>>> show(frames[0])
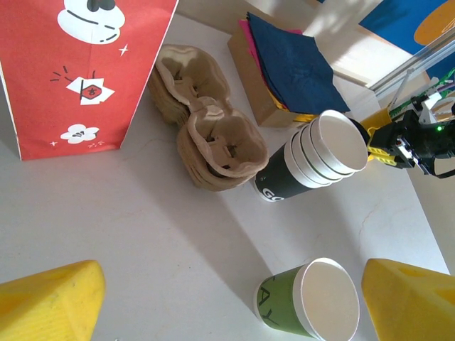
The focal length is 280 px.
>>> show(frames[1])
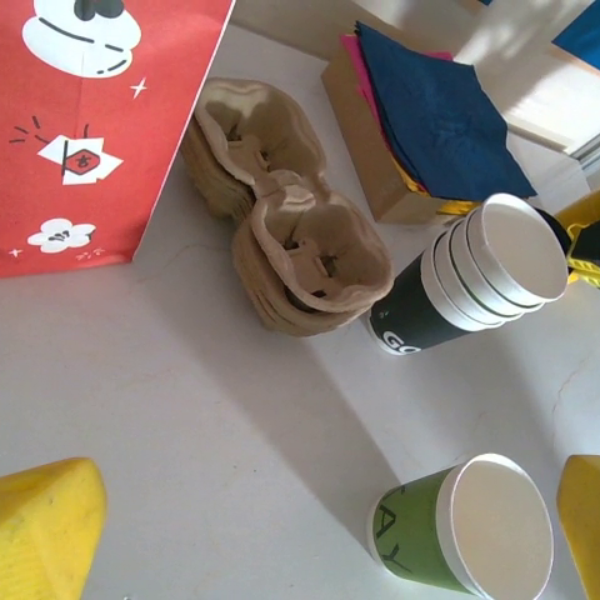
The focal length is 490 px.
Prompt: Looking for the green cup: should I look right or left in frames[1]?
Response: right

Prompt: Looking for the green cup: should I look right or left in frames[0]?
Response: right

